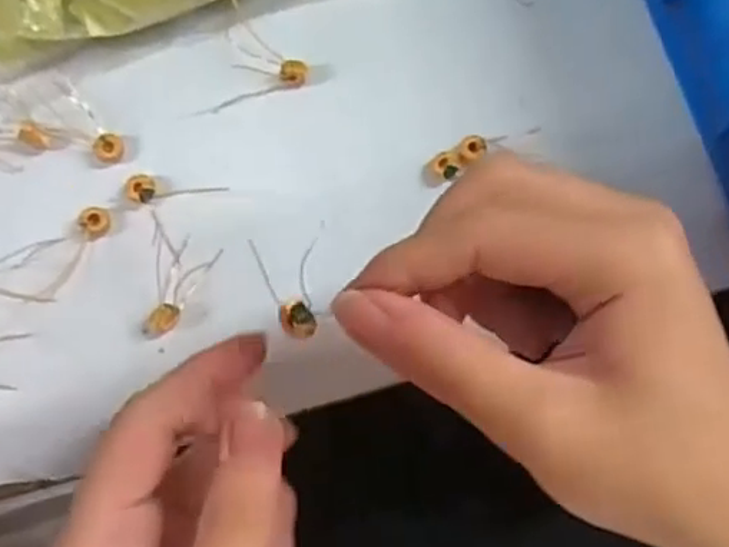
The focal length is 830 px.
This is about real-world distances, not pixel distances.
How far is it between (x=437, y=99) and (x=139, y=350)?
15.6cm

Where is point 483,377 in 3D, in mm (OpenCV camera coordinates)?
(31, 27, 212)

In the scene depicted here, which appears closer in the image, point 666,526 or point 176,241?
point 666,526

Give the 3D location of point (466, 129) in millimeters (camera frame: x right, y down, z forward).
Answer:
(42, -60, 344)

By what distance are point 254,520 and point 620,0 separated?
24.9 cm

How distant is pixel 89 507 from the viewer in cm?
24.2

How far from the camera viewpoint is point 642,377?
7.94 inches

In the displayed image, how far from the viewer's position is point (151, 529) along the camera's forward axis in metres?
0.252

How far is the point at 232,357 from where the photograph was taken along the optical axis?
26.5cm

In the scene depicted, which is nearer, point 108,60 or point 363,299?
point 363,299

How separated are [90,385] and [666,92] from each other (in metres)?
0.251

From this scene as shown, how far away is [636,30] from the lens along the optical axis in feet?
1.094

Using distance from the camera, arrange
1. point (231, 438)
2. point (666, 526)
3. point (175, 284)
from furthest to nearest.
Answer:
point (175, 284) > point (231, 438) > point (666, 526)

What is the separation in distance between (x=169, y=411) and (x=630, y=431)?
136 millimetres

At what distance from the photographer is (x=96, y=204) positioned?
0.336 metres

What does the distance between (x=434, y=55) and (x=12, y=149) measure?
0.575ft

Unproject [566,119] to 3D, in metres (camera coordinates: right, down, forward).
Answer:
(0.082, -0.063, 0.336)

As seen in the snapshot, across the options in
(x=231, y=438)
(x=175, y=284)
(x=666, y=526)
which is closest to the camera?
(x=666, y=526)

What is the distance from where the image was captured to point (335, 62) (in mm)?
346

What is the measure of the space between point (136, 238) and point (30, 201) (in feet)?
0.149

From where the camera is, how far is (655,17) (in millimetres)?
336

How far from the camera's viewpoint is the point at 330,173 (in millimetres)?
344
